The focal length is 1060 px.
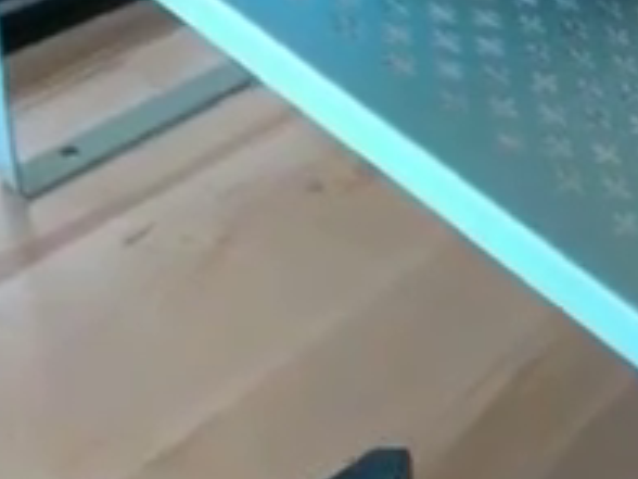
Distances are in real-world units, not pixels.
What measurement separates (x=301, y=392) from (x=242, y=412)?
0.02m

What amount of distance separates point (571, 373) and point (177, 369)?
13.9 cm

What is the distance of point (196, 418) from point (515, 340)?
0.12 metres

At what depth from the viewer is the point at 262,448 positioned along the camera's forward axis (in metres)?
0.35

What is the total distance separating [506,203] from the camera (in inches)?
8.49

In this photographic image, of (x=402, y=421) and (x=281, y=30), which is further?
(x=402, y=421)

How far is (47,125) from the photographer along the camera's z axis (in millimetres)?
438

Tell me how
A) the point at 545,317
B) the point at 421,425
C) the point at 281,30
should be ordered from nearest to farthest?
the point at 281,30, the point at 421,425, the point at 545,317

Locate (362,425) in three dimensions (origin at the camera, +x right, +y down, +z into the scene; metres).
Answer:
(0.015, 0.063, 0.356)

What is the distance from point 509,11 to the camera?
26.3 cm

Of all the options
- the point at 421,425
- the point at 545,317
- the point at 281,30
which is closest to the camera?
the point at 281,30

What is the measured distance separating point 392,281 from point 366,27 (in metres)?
0.16

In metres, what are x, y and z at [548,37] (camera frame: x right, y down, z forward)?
(0.057, -0.050, 0.258)

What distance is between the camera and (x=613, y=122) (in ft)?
0.78

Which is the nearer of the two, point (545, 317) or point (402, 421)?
point (402, 421)

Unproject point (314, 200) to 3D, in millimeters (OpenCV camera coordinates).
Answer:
(0, -15, 425)

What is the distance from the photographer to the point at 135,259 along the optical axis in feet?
1.30

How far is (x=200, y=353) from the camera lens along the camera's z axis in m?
0.37

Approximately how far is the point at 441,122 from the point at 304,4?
0.155ft

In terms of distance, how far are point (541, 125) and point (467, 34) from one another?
34 mm

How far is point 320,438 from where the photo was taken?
351 millimetres

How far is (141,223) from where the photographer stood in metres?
0.41
